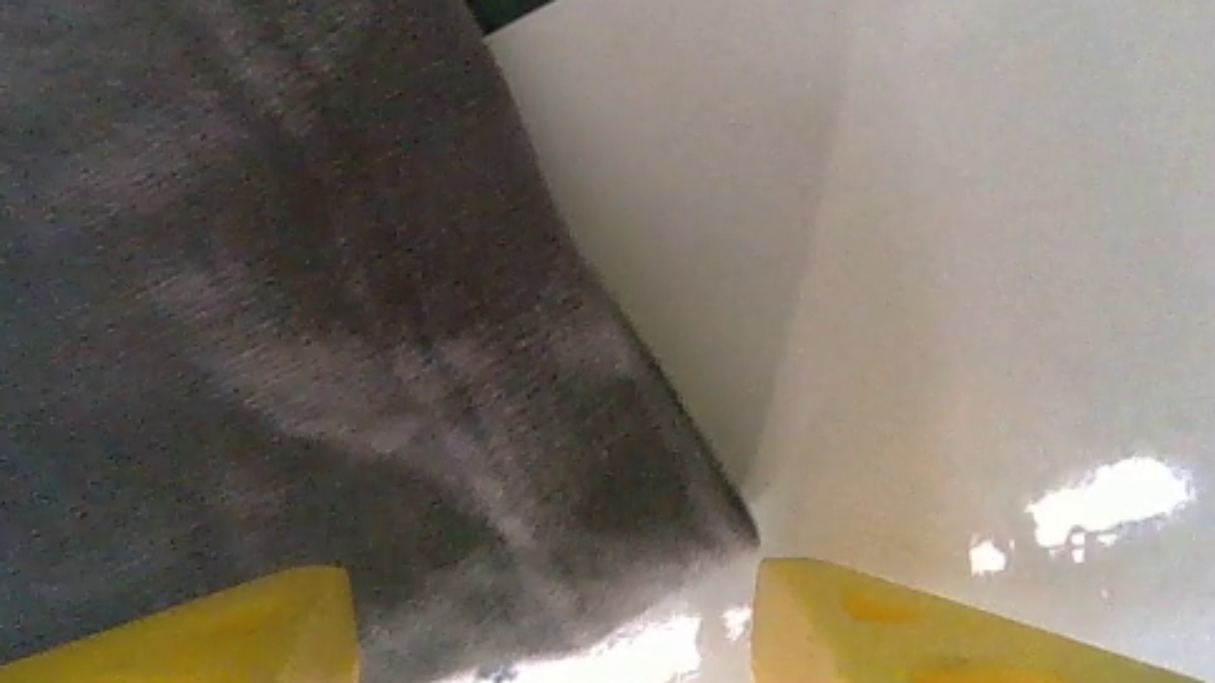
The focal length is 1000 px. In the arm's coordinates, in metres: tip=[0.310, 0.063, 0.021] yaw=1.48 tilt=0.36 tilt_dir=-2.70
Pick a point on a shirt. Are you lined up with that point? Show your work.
Shirt: pixel (581, 465)
Going straight down, the gripper lands at: (572, 560)
Error right in the picture ≈ 0.001 m
Error up in the picture ≈ 0.010 m
Picture right, in the arm's axes = (cos(yaw), sin(yaw)) = (cos(1.48), sin(1.48)) = (0.091, 0.996)
Picture up, in the arm's axes = (-sin(yaw), cos(yaw)) = (-0.996, 0.091)
Move = error right · picture right + error up · picture up = 0.001 · (0.091, 0.996) + 0.010 · (-0.996, 0.091) = (-0.010, 0.002) m
Goal = tip + move = (0.310, 0.063) + (-0.010, 0.002) = (0.300, 0.065) m
Distance to move = √((-0.010)² + 0.002²) = 0.010 m
Lined up (within 0.02 m)? 0.010 < 0.02, so yes
